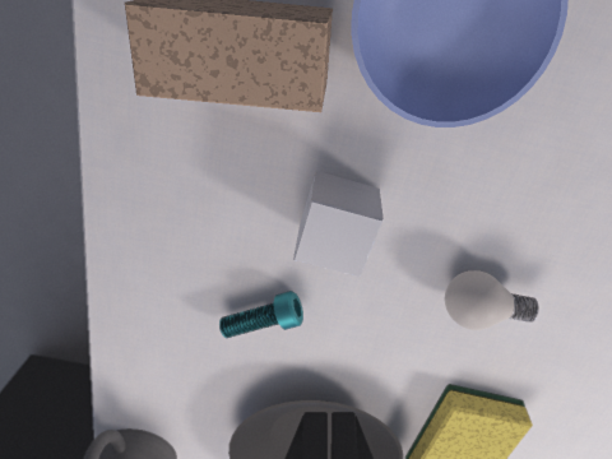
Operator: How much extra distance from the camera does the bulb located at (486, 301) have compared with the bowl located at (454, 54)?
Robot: From the viewpoint, the bulb located at (486, 301) is farther than the bowl located at (454, 54) by approximately 0.040 m.
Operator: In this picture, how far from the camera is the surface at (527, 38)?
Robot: Measured from the camera, the surface at (527, 38) is 0.219 m away.
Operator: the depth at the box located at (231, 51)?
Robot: The camera sees the box located at (231, 51) at a depth of 0.191 m.
